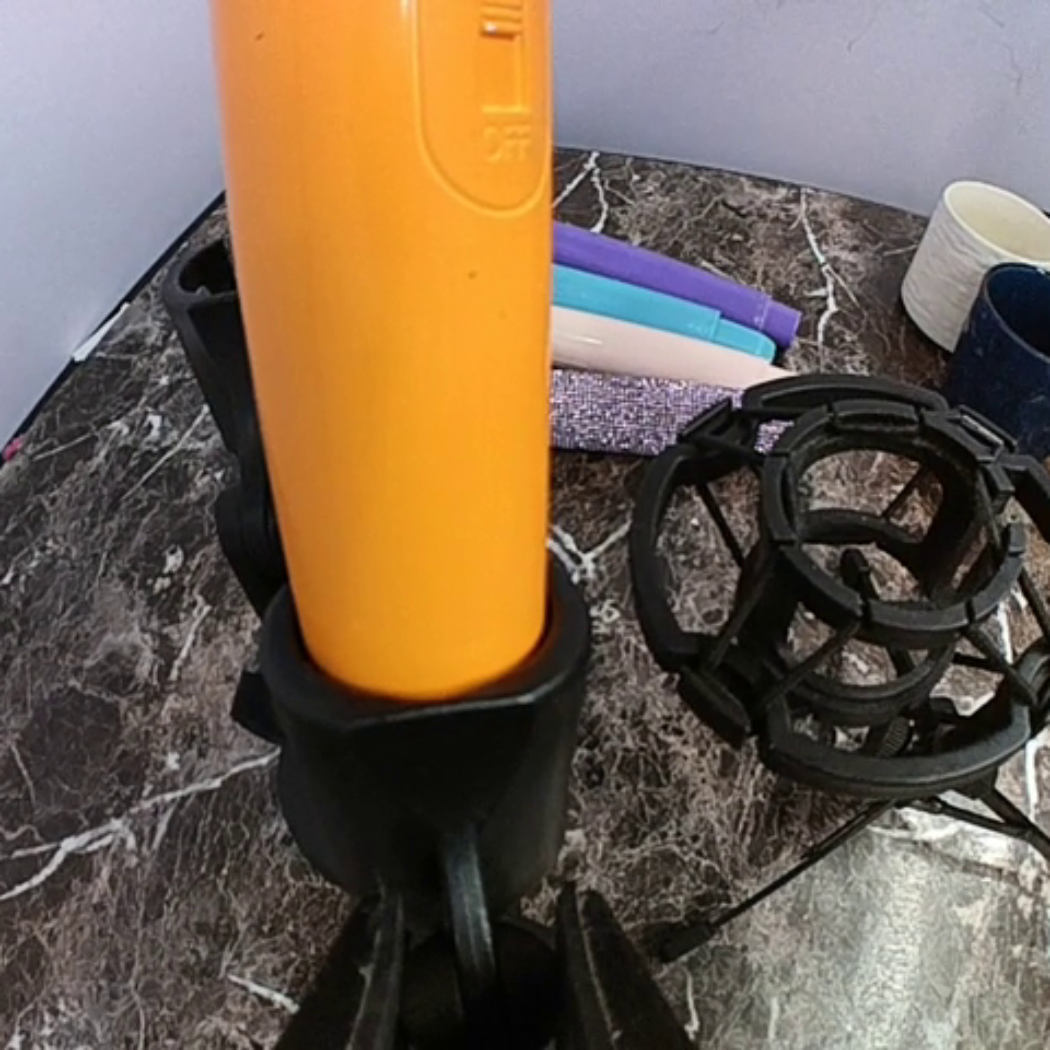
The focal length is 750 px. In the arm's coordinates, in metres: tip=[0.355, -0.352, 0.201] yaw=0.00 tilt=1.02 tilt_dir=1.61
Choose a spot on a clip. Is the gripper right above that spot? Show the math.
Clip: at (418, 744)
Where the gripper would land: (483, 926)
Offset right in the image: about -0.004 m
Offset up in the image: about 0.018 m
Image right, in the arm's axes = (cos(yaw), sin(yaw)) = (cos(0.00), sin(0.00)) = (1.000, 0.000)
Image up, in the arm's axes = (-sin(yaw), cos(yaw)) = (0.000, 1.000)
Move = offset right * image right + offset up * image up = -0.004 * (1.000, 0.000) + 0.018 * (0.000, 1.000) = (-0.004, 0.018) m
New position = tip + move = (0.355, -0.352) + (-0.004, 0.018) = (0.351, -0.334) m
Length of the move = sqrt((-0.004)^2 + 0.018^2) = 0.018 m
Lined up (within 0.02 m)? 0.018 < 0.02, so yes
